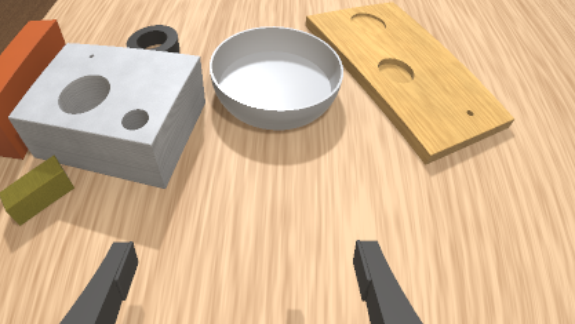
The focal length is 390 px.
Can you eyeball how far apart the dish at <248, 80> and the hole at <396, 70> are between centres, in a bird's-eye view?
5 inches
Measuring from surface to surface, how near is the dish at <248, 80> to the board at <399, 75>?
1 inch
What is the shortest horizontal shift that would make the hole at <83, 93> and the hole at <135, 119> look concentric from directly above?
2 inches
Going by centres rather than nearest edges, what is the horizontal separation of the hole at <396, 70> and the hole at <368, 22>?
3 inches
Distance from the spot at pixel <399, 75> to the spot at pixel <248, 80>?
6 inches
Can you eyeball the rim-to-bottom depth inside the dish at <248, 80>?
1 inch
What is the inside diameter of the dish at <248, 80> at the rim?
4 inches
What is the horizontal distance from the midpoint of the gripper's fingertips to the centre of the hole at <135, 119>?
6 inches
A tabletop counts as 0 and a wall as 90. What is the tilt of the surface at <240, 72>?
0 deg
